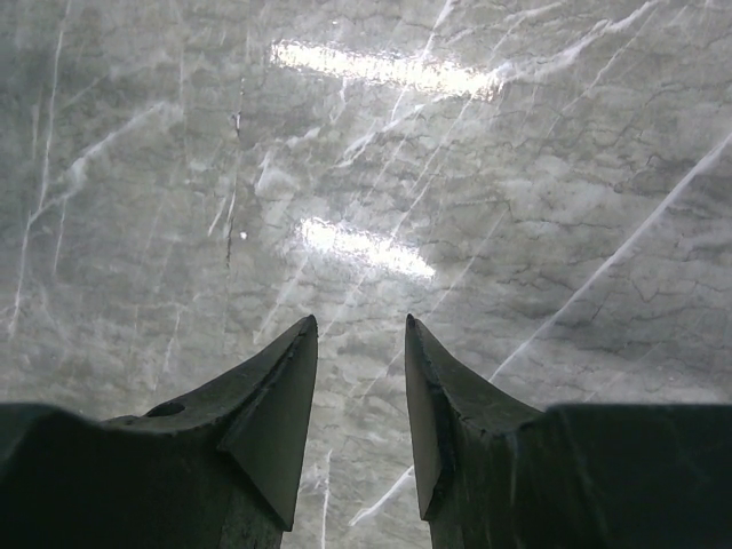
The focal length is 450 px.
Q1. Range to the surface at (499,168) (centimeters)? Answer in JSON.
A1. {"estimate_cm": 17.6}

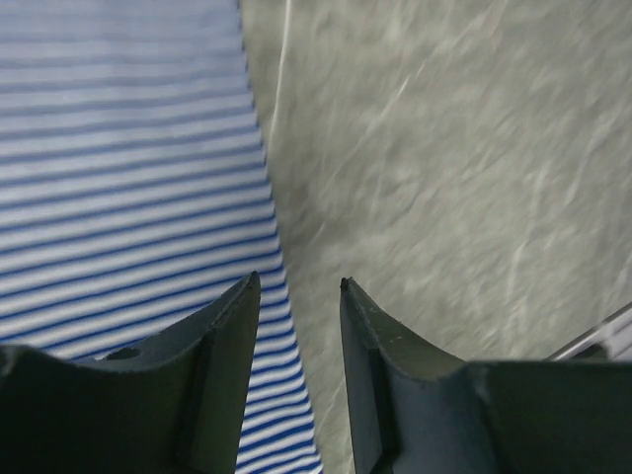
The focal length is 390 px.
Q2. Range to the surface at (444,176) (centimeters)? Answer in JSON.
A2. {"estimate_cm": 26.8}

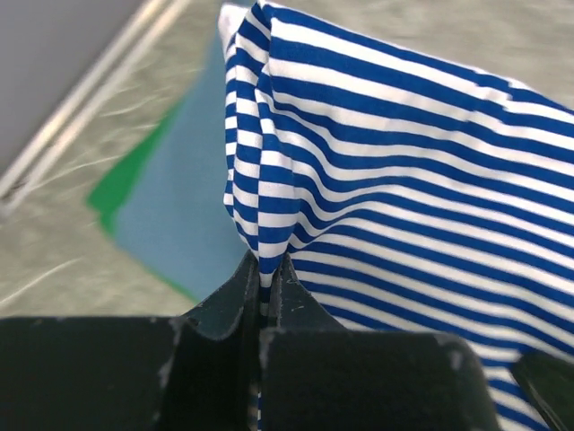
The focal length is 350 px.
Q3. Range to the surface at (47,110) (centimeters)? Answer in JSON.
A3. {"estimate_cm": 30.5}

